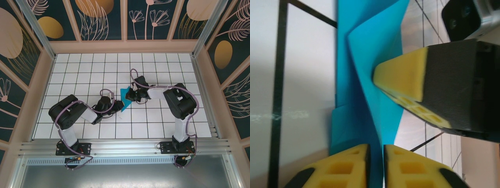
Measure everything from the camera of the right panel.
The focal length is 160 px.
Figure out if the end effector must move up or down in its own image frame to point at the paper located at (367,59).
Up.
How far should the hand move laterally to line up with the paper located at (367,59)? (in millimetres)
Left 7 millimeters.
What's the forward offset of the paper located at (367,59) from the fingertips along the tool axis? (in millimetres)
42 millimeters.
